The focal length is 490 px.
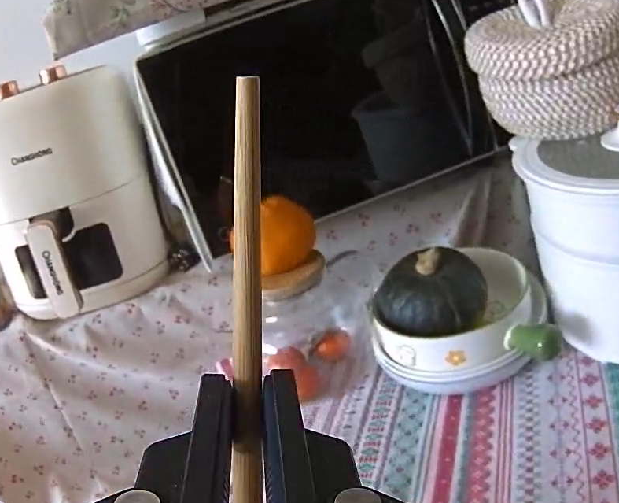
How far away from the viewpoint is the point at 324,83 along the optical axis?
0.64m

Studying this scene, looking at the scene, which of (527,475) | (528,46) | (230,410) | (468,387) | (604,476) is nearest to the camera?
(230,410)

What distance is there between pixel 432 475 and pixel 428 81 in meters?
0.45

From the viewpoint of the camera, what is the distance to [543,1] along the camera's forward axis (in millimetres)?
500

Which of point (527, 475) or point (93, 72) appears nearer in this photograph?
point (527, 475)

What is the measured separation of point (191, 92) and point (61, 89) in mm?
172

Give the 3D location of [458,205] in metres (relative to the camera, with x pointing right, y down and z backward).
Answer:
(0.198, -0.059, -0.758)

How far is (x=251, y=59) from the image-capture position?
0.60 metres

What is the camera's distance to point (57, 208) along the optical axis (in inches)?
25.85

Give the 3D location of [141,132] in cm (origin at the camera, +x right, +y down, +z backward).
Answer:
(-22.1, -15.7, -73.9)

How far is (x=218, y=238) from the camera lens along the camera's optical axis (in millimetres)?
659

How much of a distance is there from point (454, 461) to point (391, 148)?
1.246ft

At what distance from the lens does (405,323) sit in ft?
1.69

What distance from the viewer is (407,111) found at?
0.68m

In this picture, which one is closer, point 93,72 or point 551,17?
point 551,17

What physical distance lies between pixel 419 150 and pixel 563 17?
0.839 feet

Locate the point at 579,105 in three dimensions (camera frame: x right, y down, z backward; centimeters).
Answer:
(23.9, -12.4, -46.3)

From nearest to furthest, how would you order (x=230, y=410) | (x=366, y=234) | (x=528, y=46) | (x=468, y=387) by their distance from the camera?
(x=230, y=410)
(x=528, y=46)
(x=468, y=387)
(x=366, y=234)

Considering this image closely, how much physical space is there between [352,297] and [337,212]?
13.0 cm

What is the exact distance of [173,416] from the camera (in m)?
0.77

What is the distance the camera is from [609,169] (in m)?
0.43

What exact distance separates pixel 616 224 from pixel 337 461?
388 mm

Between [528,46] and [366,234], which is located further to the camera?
[366,234]
